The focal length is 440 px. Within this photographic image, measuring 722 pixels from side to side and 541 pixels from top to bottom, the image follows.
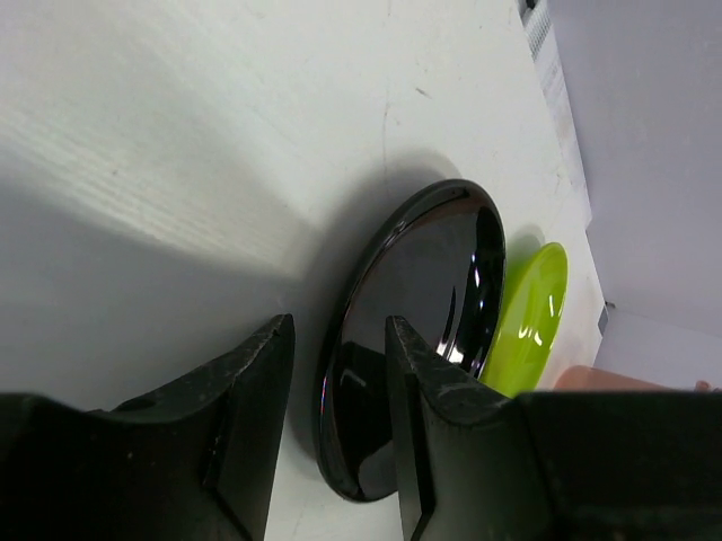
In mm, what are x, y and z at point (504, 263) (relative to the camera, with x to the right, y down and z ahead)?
(85, -7, 248)

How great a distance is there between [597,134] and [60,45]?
0.402 metres

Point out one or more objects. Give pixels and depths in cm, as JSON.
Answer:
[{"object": "glossy black round plate", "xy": [423, 317], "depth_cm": 21.2}]

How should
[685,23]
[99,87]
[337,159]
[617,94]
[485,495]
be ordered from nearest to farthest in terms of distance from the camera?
[485,495] < [99,87] < [337,159] < [685,23] < [617,94]

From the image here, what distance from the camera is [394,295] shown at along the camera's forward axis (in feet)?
0.609

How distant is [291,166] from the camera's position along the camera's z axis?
0.137 meters

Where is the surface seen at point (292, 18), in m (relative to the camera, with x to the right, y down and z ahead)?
(-0.017, -0.072, 0.124)

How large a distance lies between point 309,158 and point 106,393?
0.290 ft

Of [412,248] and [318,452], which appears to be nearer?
[318,452]

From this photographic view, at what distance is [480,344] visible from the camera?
0.846ft

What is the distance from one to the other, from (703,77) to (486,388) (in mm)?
316

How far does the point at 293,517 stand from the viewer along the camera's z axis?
185 mm

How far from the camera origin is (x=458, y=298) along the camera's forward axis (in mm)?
234

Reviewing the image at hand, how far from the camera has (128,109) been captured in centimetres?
9.7

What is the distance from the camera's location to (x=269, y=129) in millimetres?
127

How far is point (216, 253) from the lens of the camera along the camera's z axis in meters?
0.124

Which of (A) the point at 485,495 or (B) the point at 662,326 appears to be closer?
(A) the point at 485,495

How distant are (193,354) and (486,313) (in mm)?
177
